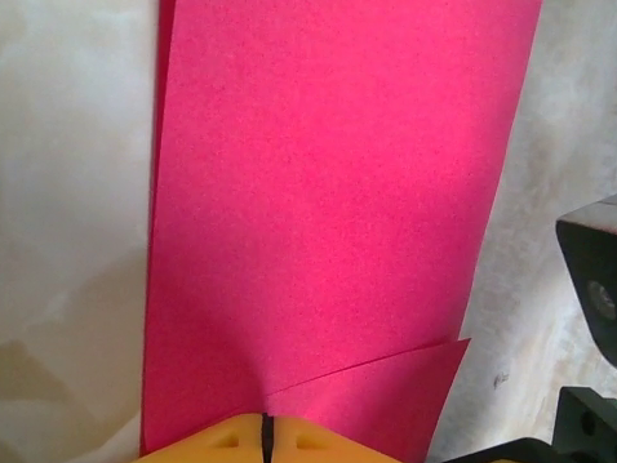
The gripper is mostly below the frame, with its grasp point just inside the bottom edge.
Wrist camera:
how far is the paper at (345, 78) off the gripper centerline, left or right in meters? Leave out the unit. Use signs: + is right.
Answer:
0.013
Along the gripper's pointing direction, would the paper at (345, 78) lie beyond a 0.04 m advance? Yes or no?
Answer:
no
